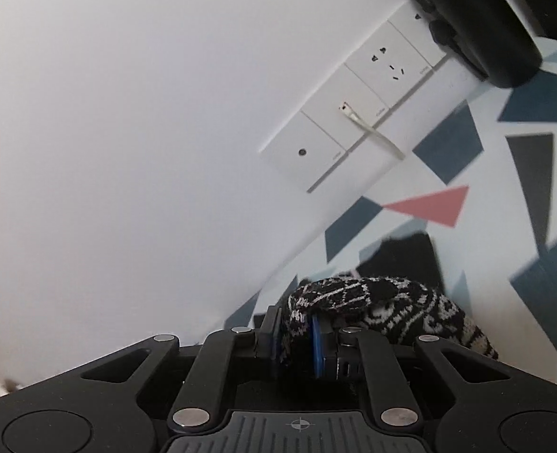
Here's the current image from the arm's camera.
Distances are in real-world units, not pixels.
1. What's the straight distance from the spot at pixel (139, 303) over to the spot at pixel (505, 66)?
Straight line: 29.1 inches.
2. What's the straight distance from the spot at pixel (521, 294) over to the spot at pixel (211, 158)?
Straight line: 16.8 inches.
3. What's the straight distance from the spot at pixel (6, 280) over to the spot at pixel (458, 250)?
Straight line: 36.0 inches.
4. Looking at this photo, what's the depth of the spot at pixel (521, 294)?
That's 8.8 inches.
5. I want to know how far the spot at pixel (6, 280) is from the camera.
Close to 26.3 inches.
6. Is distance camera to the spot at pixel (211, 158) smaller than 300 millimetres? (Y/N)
N
